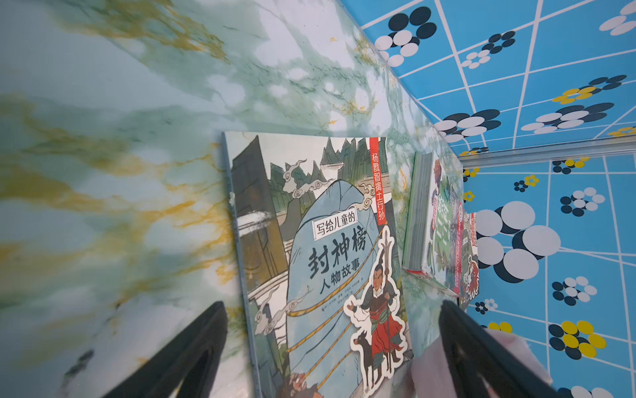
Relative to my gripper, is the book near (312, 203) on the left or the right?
Left.
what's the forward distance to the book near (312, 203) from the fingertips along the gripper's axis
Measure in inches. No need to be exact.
Approx. 3 in.
